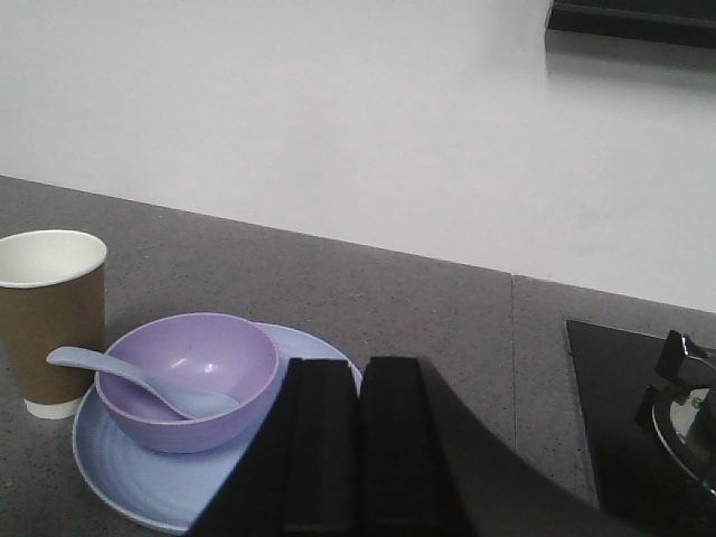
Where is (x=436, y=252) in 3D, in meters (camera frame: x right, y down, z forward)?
(0.108, 0.001, 0.770)

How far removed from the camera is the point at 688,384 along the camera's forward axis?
0.529 meters

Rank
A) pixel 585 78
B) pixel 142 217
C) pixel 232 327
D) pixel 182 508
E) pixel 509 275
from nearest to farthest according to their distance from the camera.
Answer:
pixel 182 508 < pixel 232 327 < pixel 585 78 < pixel 509 275 < pixel 142 217

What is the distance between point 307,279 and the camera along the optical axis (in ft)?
2.248

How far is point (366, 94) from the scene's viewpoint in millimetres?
708

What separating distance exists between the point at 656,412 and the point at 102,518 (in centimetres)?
45.8

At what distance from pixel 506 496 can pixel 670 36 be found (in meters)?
0.604

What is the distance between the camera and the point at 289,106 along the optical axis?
73.9 centimetres

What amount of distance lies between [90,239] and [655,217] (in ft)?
2.035

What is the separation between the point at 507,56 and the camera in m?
0.651

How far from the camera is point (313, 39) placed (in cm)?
69.7

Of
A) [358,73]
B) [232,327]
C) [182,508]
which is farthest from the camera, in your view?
[358,73]

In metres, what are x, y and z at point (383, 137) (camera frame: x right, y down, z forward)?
(0.031, -0.150, 0.724)

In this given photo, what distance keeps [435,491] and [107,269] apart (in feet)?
2.173

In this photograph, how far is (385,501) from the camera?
7.5 centimetres

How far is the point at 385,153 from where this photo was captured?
2.401ft

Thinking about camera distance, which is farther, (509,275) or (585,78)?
(509,275)

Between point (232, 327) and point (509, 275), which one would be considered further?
point (509, 275)

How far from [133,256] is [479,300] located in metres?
0.430

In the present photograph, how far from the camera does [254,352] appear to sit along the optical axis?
0.475 m

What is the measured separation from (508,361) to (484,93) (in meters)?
0.320

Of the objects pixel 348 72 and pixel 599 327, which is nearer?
pixel 599 327

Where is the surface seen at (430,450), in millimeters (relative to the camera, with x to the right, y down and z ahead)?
(11, 30, 86)
